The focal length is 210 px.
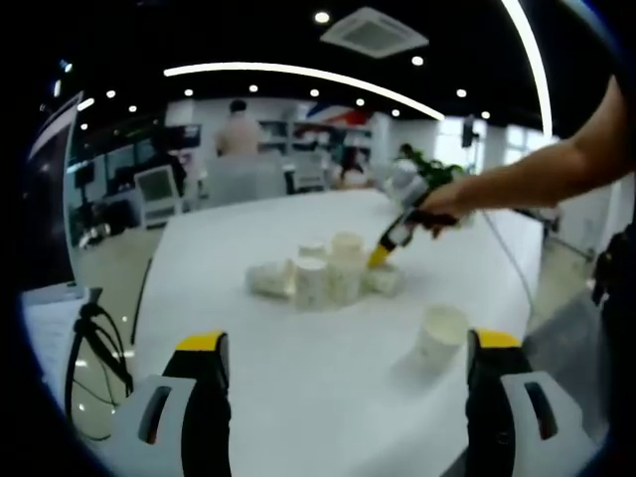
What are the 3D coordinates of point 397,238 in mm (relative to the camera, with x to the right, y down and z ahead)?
(99, -9, 356)

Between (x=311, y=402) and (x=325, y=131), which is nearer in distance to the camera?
(x=311, y=402)

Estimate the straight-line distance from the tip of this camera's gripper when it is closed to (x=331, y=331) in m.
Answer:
0.217

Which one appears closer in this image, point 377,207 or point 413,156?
point 413,156

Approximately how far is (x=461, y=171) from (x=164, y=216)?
7.500ft

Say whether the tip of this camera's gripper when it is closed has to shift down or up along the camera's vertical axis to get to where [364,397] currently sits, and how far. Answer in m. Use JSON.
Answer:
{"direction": "down", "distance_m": 0.142}

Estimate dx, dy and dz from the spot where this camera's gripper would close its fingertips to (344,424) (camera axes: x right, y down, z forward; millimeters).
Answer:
(8, 158, 54)

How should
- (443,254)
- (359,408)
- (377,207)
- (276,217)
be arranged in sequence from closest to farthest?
(359,408) < (443,254) < (276,217) < (377,207)

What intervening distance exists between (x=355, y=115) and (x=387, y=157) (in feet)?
5.562

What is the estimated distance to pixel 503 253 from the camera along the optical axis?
2.058 ft

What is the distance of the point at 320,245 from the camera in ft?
1.360

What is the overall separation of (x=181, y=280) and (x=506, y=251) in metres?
1.064

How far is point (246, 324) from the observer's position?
0.315 m

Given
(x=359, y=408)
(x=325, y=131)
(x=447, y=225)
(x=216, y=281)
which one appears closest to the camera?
(x=359, y=408)

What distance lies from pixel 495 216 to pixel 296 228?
4.413ft

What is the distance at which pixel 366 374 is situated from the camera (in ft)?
0.819

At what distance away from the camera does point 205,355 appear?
0.077m

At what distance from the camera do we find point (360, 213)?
932 mm

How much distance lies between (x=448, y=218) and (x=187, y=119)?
533.3cm

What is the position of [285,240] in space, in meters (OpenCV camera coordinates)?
(-0.160, -0.010, 0.624)

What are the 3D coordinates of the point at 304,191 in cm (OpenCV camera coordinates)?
(-50.7, -77.7, 302.6)

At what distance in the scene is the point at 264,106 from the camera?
411.3 centimetres

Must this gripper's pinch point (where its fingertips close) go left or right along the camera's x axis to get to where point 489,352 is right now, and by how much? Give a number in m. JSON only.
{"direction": "right", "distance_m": 0.071}

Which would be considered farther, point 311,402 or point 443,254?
point 443,254

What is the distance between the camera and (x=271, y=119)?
4.341 metres

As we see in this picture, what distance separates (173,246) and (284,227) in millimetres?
406

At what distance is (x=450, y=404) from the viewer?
0.190 m
